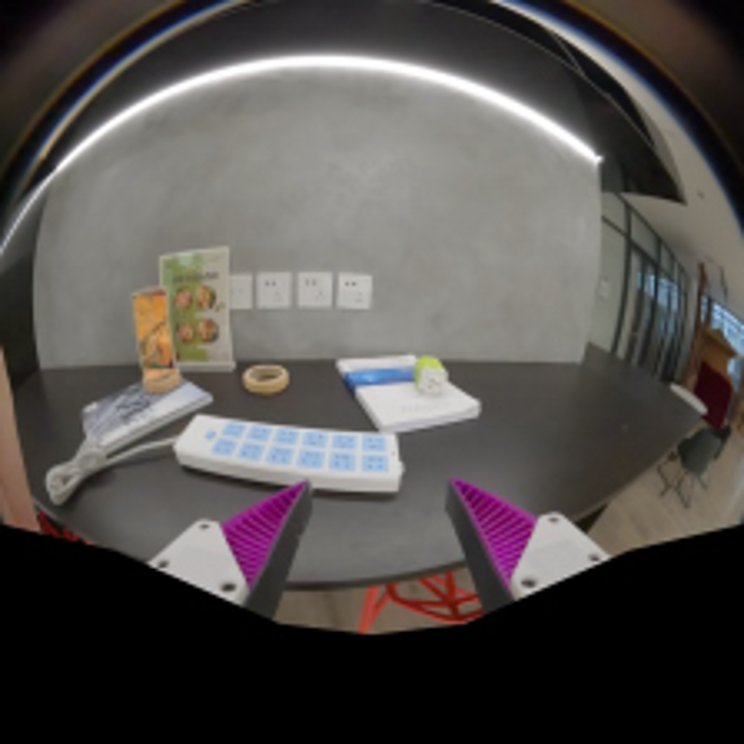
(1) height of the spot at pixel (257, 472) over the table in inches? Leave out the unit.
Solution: 0.8
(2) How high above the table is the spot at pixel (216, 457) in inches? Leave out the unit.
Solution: 1.3
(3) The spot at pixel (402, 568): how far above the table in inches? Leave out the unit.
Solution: 0.0
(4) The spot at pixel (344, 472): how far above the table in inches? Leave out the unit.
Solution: 1.3
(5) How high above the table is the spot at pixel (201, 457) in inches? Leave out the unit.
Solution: 1.2
